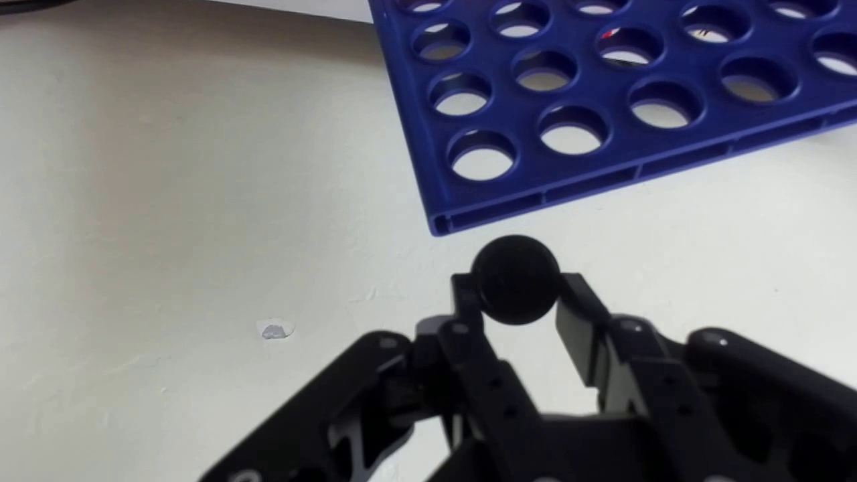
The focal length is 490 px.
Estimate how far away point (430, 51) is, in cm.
21.9
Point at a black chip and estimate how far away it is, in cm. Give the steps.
Location: (516, 276)
Edge pixels: (505, 236), (530, 322)
Span in the image = √((530 - 505)² + (322 - 236)²) = 90 px
Real span ≈ 3.0 cm
Distance = focal length · real span / span in the image = 490 · 3.0 / 90 = 16.3 cm
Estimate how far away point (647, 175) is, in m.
0.178
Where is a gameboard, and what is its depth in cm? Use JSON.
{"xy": [595, 85], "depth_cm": 18.9}
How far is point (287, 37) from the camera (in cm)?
39.0
